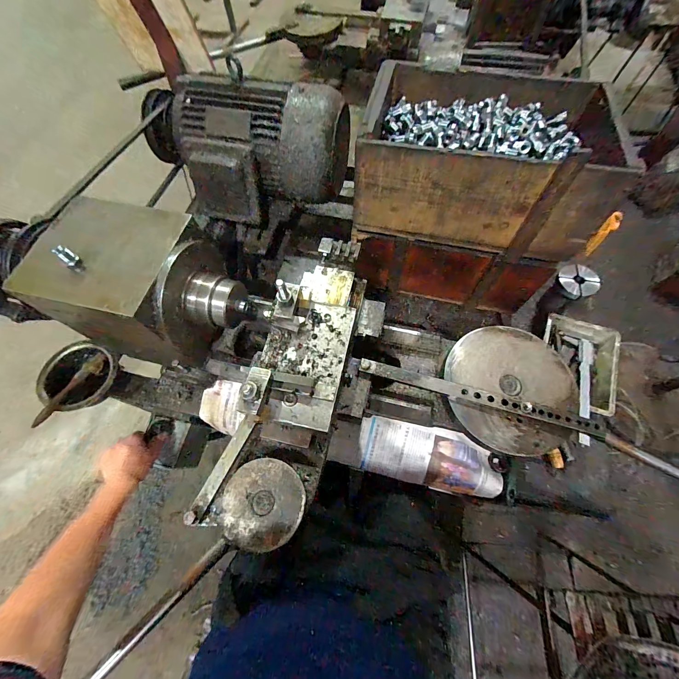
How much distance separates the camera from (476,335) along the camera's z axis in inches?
19.06

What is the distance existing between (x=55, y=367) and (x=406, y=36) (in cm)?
111.9

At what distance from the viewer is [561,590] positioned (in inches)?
20.81

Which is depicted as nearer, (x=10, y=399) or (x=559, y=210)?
(x=559, y=210)

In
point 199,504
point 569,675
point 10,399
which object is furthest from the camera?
point 10,399

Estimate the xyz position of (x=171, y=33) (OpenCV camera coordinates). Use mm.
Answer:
(-351, -640, 656)

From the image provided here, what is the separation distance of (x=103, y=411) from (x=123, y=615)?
3.470 ft

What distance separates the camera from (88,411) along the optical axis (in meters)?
1.295

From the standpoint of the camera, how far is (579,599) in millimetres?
521

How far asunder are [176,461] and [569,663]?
0.747 m

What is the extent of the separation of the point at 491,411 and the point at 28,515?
1.745 m

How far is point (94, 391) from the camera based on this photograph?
583mm

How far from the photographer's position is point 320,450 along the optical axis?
422mm

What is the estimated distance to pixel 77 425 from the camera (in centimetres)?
130.0

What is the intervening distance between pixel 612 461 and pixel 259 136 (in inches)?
32.35

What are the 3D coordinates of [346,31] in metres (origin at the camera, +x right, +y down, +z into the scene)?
(0.020, -0.919, 0.934)

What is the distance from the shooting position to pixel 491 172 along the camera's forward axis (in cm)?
41.6

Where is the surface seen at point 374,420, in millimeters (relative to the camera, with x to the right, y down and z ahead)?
(61, 140, 541)

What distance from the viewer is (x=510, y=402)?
43.3cm

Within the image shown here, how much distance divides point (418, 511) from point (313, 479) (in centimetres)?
23.7

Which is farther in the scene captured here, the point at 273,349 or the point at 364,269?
the point at 364,269

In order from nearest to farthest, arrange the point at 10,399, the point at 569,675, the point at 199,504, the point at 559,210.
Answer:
1. the point at 199,504
2. the point at 559,210
3. the point at 569,675
4. the point at 10,399

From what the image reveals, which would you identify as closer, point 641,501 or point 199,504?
point 199,504
